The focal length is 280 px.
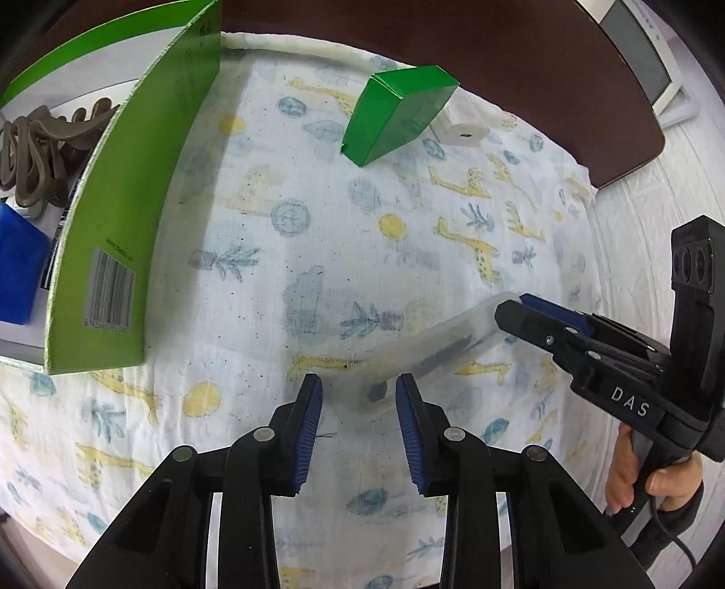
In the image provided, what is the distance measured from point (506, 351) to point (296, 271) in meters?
0.141

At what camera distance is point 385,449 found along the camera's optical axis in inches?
5.18

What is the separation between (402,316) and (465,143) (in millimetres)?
152

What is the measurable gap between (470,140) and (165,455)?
28.4 cm

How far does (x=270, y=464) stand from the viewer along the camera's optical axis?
0.221 feet

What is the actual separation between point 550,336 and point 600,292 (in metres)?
0.221

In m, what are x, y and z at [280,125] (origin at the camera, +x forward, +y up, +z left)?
(0.138, 0.112, 0.048)

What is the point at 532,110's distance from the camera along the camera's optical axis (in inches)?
7.28

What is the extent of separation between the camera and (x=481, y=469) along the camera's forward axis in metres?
0.061

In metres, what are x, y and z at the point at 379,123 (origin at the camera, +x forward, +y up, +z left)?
(0.117, 0.093, -0.010)

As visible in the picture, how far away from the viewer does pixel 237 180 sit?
0.415ft

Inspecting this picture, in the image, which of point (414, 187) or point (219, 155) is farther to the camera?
point (414, 187)

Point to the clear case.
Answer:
(422,358)

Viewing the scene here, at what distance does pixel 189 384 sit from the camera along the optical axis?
0.107m

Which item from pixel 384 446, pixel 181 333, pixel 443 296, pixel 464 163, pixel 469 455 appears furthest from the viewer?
pixel 464 163

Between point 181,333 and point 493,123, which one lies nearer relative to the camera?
point 181,333

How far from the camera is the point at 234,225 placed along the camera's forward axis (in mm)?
123

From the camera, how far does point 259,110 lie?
5.31 inches
